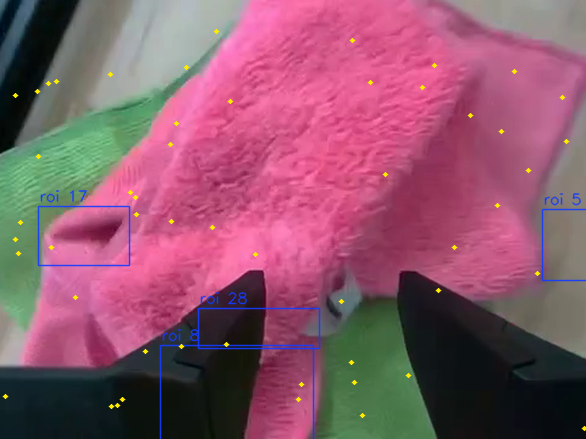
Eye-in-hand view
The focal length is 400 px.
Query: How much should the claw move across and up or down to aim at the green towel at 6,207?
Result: left: 128 mm / up: 7 mm
